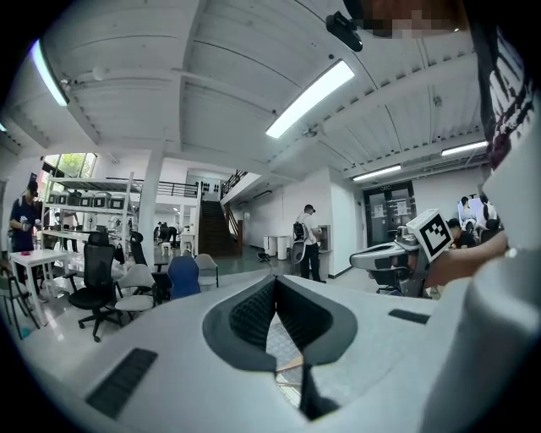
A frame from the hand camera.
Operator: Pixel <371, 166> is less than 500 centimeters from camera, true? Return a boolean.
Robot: true
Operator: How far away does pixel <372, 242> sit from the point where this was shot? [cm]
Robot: 402.1 centimeters
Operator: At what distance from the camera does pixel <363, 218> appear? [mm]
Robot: 4118 millimeters
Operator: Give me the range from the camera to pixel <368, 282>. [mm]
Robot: 2197 millimeters
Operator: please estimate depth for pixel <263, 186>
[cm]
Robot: 463.4 centimeters
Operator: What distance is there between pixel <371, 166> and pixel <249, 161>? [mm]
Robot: 3057 millimeters
